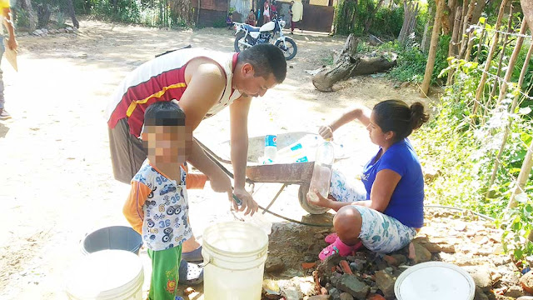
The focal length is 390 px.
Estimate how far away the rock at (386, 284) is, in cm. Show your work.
Edges: (385, 270), (385, 297)
Actual size ≈ 15.6 cm
Apparent size = 297 - 270 = 27 px
Distance from the camera = focal length · actual size / apparent size = 390 · 15.6 / 27 = 225.3 cm
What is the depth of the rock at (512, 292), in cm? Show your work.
Edges: (503, 293), (524, 293)
Actual size ≈ 12.6 cm
Apparent size = 524 - 503 = 21 px
Distance from the camera = focal length · actual size / apparent size = 390 · 12.6 / 21 = 234.0 cm
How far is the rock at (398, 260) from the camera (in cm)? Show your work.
Edges: (391, 257), (406, 257)
Actual size ≈ 9.6 cm
Apparent size = 406 - 391 = 15 px
Distance from the camera = focal length · actual size / apparent size = 390 · 9.6 / 15 = 249.6 cm
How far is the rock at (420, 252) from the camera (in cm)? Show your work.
Edges: (409, 254), (432, 254)
Actual size ≈ 15.5 cm
Apparent size = 432 - 409 = 23 px
Distance from the camera = focal length · actual size / apparent size = 390 · 15.5 / 23 = 262.8 cm
